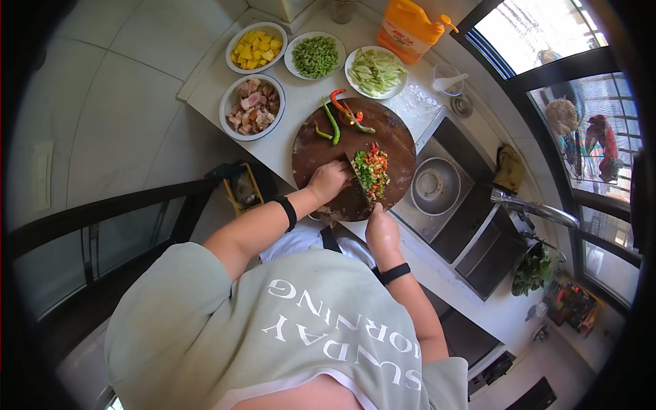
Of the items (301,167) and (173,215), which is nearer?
(301,167)

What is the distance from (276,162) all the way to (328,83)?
27.5cm

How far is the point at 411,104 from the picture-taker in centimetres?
54.4

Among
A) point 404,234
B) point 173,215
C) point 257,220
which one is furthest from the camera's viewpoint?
point 173,215

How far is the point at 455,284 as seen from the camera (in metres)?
0.656

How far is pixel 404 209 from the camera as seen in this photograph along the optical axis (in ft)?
2.674

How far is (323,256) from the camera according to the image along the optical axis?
333 mm

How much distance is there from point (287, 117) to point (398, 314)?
1.824 feet

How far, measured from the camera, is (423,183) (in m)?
0.786

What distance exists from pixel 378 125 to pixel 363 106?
6.6 centimetres

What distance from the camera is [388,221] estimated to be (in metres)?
0.461

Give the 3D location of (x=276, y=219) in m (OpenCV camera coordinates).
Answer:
(-0.100, 0.036, 0.410)

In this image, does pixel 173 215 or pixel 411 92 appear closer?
pixel 411 92

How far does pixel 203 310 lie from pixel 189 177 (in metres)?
0.837

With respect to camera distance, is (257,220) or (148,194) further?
(148,194)

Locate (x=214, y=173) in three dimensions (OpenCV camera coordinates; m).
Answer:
(-0.507, -0.125, 0.845)

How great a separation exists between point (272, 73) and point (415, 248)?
706 mm

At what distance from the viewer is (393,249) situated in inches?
17.09

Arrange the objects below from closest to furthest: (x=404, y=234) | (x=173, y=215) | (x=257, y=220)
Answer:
1. (x=257, y=220)
2. (x=404, y=234)
3. (x=173, y=215)

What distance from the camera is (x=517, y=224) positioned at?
593mm

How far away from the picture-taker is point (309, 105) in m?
0.553

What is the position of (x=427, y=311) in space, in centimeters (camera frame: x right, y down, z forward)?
(19.7, 21.7, 33.9)

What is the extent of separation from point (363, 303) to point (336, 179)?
0.929 feet
